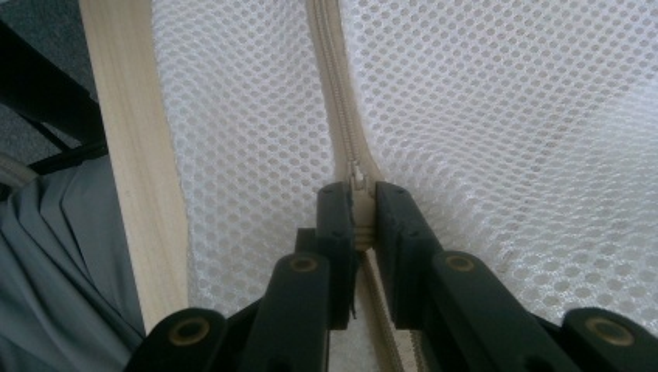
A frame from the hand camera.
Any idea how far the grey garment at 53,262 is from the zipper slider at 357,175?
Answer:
approx. 215 millimetres
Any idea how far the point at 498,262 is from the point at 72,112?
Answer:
approx. 389 millimetres
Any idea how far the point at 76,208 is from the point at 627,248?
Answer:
approx. 282 millimetres
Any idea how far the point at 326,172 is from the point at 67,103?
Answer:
approx. 337 millimetres
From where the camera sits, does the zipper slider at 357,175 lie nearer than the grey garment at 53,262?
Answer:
yep
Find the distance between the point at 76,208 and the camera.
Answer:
approx. 216 millimetres
